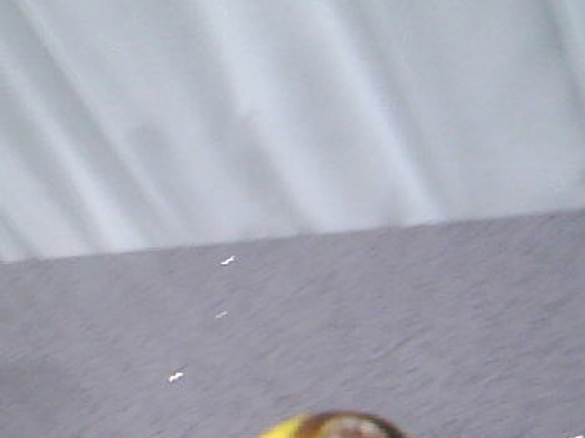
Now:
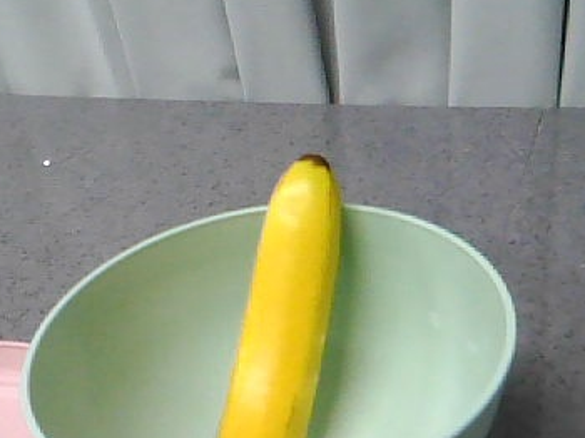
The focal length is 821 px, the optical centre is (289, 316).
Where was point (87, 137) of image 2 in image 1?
[423, 298]
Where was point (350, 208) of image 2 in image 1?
out of view
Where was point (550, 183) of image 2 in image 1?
out of view
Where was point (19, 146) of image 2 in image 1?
[342, 323]
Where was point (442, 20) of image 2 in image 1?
out of view
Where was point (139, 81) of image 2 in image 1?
[470, 199]
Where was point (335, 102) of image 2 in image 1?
out of view
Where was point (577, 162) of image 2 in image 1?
out of view
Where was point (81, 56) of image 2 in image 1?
[390, 182]
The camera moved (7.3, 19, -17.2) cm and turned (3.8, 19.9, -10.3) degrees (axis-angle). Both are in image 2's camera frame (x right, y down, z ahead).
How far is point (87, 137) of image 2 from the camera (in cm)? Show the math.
Match in image 1: (423, 298)
Lens distortion: small
With the camera's turn undone = (423, 298) rotated by (-3.8, -19.9, 10.3) degrees = (132, 351)
Parallax in y = 351 - 137 = 214 px
Pixels from centre = 351 - 316 = 35 px
Depth = (focal length * move down - pixels from centre * move ahead) / parallax = (821 * 19 - 35 * (-17.2)) / 214 = (15599 - (-602)) / 214 = 16201 / 214 = 75.7 cm
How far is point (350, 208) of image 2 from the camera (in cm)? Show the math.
Match in image 1: out of view, so can't triangulate
Estimated depth: about 40.1 cm
